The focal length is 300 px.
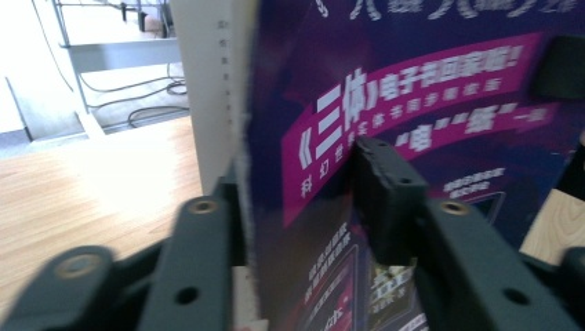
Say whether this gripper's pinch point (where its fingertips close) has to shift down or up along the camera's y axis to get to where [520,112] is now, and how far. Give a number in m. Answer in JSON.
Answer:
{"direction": "up", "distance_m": 0.021}

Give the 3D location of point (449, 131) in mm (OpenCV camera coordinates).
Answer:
(73, -16, 140)

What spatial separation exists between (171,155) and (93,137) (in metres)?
1.369

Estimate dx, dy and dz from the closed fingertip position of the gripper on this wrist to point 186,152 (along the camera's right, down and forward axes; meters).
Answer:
(-0.148, -0.013, 0.299)

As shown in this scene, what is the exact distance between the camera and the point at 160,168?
37.1 centimetres

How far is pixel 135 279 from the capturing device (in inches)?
2.67

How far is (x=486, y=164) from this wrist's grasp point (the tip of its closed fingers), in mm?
107

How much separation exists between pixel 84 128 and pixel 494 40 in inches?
72.06

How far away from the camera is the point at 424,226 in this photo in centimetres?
6.8

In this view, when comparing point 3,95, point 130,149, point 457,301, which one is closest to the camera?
point 457,301

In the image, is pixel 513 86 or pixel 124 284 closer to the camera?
pixel 124 284

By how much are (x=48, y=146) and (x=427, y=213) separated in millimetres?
1780

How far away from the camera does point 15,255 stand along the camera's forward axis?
0.827 feet

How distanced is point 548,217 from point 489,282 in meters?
0.440

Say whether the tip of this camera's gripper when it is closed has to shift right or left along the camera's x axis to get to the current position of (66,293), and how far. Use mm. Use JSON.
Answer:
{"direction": "left", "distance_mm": 44}

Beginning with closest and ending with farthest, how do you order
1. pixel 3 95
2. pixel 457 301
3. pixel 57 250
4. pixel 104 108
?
1. pixel 457 301
2. pixel 57 250
3. pixel 3 95
4. pixel 104 108

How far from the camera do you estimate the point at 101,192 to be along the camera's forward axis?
1.068ft

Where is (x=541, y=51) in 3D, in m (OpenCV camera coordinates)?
(0.107, -0.049, 0.128)

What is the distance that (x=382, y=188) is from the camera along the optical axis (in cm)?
7.3

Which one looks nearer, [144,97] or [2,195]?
[2,195]

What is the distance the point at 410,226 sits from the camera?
0.239 ft

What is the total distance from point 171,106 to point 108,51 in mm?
446

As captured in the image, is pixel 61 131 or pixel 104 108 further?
pixel 104 108

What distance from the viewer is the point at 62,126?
155.7 centimetres

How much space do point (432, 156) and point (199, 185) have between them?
0.911ft

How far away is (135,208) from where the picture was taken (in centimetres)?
31.1

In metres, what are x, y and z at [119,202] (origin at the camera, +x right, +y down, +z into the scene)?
(-0.184, 0.039, 0.317)
